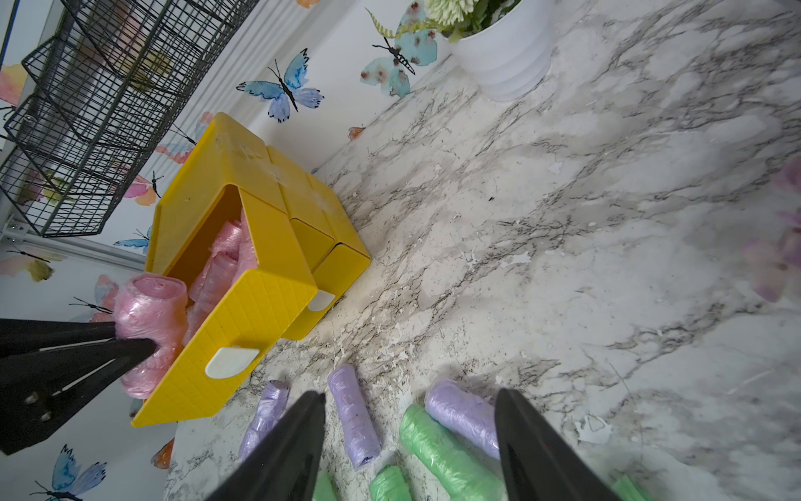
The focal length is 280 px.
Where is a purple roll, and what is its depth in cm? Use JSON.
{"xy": [463, 416], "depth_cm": 26.3}
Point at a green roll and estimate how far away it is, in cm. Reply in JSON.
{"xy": [446, 455], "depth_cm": 26.2}
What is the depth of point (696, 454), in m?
0.197
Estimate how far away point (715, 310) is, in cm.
21.5
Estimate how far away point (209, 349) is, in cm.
23.8
